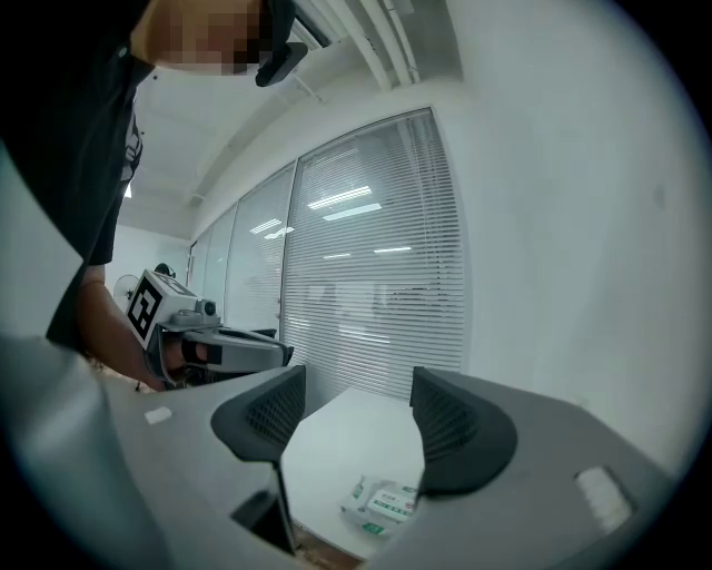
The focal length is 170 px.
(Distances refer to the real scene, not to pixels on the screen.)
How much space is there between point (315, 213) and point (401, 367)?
40.51 inches

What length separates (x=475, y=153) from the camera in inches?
22.97

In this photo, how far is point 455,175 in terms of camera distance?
2.102 feet

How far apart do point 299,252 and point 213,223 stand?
2.513 metres

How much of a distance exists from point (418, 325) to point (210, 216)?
3665 mm

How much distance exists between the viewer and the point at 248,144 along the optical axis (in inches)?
75.74

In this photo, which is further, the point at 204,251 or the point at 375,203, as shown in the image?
the point at 204,251

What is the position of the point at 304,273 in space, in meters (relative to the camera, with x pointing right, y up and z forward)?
(-0.335, 0.069, 1.042)

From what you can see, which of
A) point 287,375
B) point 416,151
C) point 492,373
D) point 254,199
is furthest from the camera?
point 254,199

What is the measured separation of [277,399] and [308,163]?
1530 millimetres

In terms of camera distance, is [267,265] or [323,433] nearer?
[323,433]

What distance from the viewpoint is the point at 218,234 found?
2036 millimetres

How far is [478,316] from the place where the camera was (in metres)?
0.571

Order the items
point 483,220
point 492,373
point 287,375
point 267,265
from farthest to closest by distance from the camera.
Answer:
point 267,265 > point 483,220 > point 492,373 > point 287,375

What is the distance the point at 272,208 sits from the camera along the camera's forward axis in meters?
1.310

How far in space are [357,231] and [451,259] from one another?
48.9 cm

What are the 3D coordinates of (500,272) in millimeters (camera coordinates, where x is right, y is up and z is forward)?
(556, 47, 540)

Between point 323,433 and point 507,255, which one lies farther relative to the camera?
point 507,255

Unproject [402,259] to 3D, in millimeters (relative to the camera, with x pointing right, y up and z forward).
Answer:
(208, 112, 758)

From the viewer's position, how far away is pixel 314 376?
0.948 meters

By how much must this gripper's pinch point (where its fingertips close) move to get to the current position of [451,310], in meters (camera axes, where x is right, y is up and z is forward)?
(0.397, -0.054, 0.536)

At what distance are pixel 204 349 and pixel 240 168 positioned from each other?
2928 millimetres

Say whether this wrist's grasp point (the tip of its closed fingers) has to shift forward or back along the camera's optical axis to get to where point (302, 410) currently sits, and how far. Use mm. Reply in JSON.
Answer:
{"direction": "back", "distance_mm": 24}

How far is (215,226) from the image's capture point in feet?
7.148

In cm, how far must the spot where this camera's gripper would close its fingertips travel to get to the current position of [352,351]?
79.3

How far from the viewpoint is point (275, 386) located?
64mm

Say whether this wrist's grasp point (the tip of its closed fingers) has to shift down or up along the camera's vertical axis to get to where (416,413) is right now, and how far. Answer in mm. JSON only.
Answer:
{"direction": "down", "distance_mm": 20}
